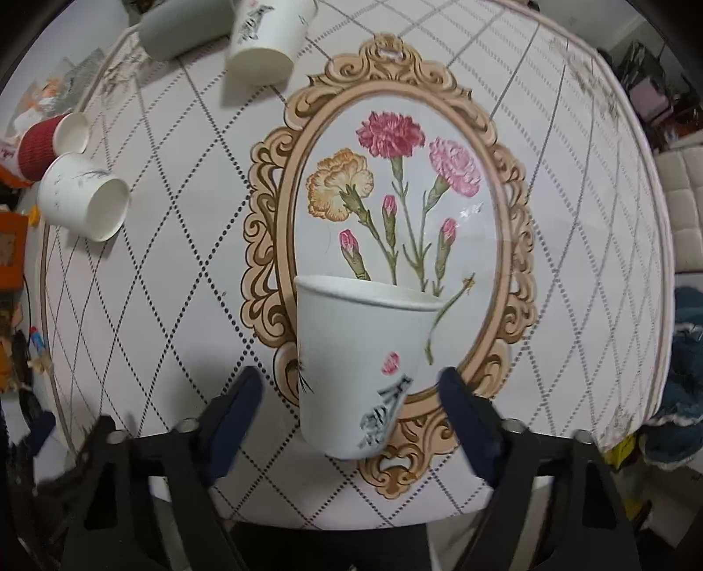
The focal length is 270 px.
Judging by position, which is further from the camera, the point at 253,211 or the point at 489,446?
the point at 253,211

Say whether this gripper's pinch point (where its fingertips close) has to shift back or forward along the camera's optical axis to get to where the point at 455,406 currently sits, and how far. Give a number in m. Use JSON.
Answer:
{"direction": "back", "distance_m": 0.042}

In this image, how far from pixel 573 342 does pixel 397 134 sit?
23.0cm

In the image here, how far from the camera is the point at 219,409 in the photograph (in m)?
0.076

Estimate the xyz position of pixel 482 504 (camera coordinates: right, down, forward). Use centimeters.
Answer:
(12.8, 19.9, 17.8)

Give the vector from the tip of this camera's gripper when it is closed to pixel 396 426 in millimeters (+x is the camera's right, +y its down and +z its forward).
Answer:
(33, 56, 46)

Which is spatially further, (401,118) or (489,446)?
(401,118)

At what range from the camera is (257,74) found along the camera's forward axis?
5.85 inches

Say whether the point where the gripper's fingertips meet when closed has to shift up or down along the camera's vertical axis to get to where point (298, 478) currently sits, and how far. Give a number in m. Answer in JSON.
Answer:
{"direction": "down", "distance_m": 0.106}

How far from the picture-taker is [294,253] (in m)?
0.172

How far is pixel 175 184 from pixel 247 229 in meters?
0.082

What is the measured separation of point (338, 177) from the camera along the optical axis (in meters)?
0.171

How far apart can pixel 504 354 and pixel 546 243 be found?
0.319ft

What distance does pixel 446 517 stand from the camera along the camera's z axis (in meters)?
0.178

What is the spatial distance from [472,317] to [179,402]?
232 millimetres

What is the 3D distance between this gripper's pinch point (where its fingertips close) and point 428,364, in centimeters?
7.0

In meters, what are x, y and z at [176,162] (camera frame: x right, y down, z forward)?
(-0.142, -0.110, 0.168)

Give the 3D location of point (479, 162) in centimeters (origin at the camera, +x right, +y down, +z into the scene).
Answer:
(10.0, -10.4, 17.2)

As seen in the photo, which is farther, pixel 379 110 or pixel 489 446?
pixel 379 110

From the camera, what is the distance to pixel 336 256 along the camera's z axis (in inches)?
6.78

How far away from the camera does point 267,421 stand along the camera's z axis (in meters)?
0.174

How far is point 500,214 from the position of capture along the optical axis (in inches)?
6.83

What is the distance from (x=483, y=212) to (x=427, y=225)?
0.153 ft

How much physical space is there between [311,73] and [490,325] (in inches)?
9.78

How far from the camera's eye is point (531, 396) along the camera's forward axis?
0.177m
